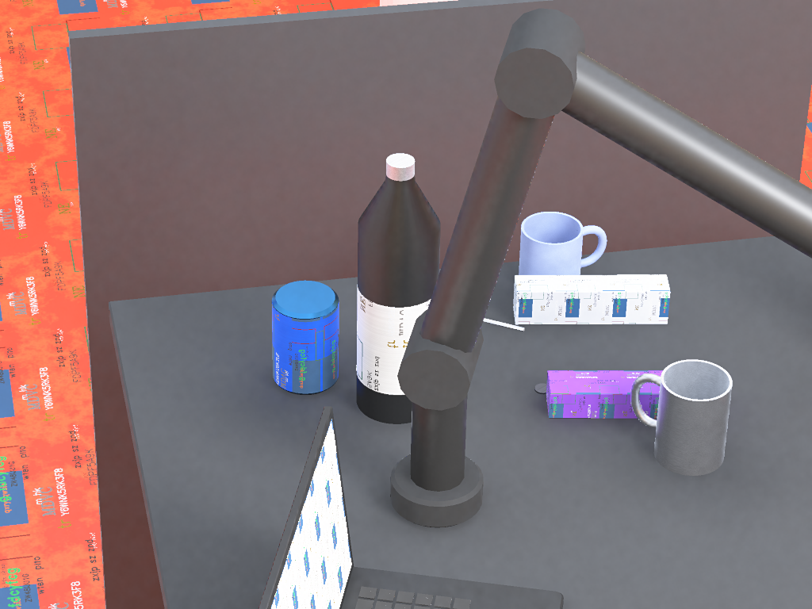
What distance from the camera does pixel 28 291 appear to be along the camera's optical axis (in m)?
4.26

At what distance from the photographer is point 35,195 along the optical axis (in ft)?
14.81

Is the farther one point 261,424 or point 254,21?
point 254,21

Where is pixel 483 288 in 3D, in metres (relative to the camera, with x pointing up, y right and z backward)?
(0.016, 0.076, -2.447)

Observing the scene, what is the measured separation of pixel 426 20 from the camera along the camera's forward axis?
3.09 m

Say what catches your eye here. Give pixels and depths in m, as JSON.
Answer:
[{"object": "box", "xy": [591, 299], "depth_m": 2.892}, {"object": "can", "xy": [305, 337], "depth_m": 2.738}]

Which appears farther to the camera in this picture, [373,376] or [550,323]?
[550,323]

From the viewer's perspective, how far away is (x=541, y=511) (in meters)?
2.62

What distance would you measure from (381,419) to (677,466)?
1.082 feet

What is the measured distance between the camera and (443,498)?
101.66 inches

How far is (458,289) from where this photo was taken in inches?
96.34

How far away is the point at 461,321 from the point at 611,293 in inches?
18.10

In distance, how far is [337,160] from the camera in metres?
3.18

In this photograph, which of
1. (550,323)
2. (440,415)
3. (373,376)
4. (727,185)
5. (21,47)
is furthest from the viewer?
(21,47)

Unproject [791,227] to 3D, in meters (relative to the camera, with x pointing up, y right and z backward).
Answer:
(0.072, 0.361, -2.334)

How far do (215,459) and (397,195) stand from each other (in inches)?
13.85

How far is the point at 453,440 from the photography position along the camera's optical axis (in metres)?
2.56

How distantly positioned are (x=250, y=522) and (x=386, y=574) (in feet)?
0.56
